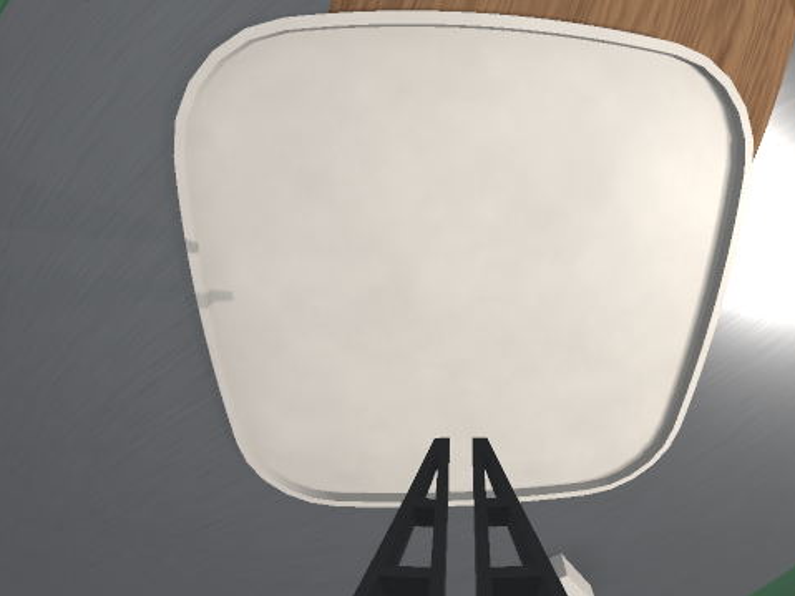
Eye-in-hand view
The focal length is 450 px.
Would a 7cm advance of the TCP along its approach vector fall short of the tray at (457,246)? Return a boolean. true
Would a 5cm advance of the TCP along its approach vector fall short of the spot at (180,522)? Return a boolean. true
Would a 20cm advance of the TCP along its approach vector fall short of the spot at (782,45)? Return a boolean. false
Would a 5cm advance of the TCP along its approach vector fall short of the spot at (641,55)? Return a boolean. true
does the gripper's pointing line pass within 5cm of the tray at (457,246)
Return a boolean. true
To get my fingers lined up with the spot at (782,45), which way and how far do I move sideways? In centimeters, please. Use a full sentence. The horizontal offset in the image from the tool tip to the spot at (782,45) is 19.5cm right.
